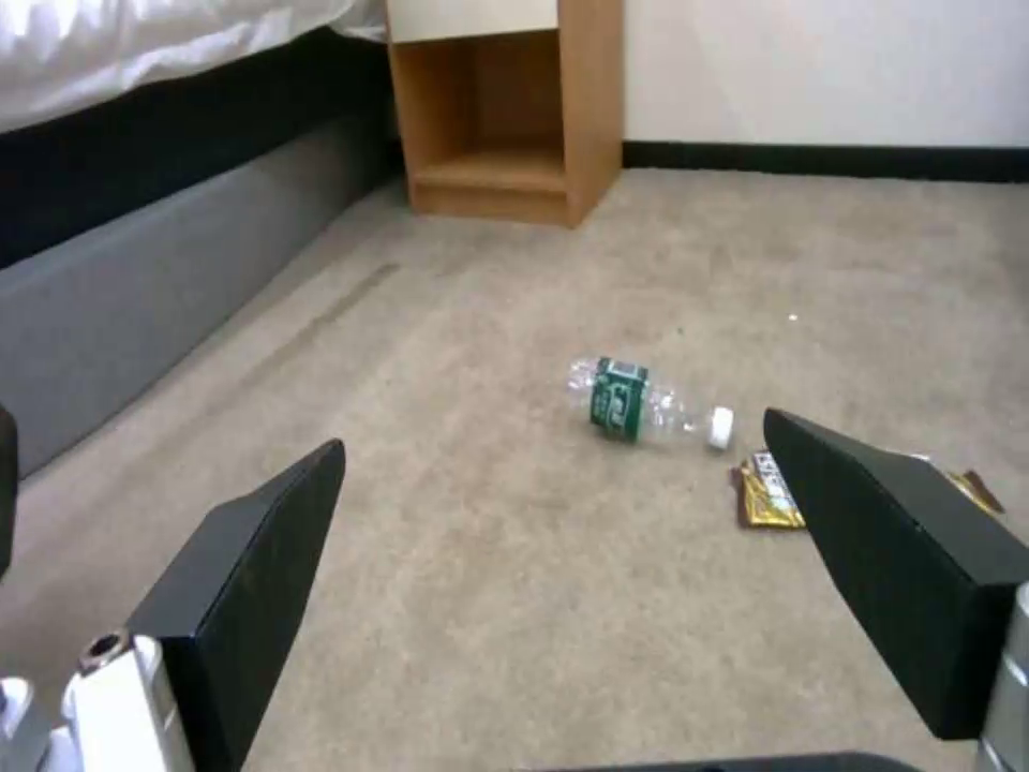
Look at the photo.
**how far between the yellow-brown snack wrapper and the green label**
Around 5.9 in

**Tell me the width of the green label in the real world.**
Around 2.2 in

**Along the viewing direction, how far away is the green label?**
Around 22.1 in

